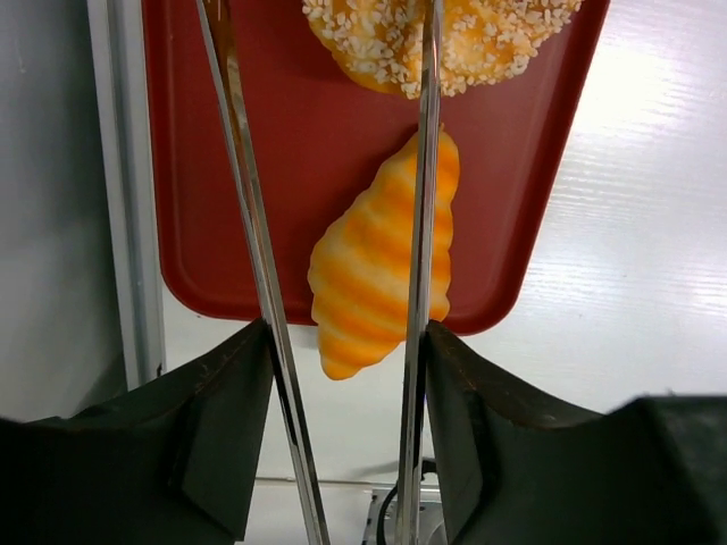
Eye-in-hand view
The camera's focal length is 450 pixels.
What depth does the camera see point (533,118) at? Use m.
0.246 metres
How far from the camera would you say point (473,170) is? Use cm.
25.7 centimetres
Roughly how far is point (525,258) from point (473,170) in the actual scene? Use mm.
66 millimetres
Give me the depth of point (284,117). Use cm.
23.8 centimetres
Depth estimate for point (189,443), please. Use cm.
7.9 centimetres
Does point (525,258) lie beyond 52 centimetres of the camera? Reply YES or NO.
NO
